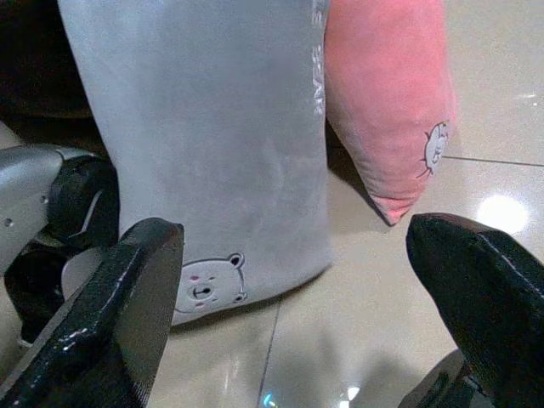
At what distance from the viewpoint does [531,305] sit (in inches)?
2.46

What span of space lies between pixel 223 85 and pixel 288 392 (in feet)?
1.14

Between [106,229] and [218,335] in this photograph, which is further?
[218,335]

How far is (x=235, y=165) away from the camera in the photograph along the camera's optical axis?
0.30m

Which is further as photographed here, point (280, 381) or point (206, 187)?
point (280, 381)

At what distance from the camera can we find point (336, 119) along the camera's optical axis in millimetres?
399

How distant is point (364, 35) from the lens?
1.089ft

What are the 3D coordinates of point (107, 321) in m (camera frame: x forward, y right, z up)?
(0.059, -0.029, -0.021)

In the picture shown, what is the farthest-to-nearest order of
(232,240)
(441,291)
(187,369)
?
(187,369)
(232,240)
(441,291)

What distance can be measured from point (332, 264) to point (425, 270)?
380 millimetres

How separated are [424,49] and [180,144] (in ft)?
0.92

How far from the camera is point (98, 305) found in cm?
6.1

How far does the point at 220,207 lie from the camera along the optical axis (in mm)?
322

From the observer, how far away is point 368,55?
1.126 feet

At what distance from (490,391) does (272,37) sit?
0.24 m

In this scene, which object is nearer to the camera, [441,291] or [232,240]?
[441,291]

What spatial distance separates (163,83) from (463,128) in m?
0.50

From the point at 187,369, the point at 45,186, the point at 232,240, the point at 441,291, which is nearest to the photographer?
the point at 441,291

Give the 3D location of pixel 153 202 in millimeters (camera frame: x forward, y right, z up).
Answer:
(309, -107, -1)

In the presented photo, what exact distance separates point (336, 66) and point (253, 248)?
0.20 metres

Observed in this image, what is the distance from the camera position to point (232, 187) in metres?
0.31

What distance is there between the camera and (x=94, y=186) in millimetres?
310

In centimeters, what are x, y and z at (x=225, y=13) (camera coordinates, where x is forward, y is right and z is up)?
(22.8, -3.1, 12.5)
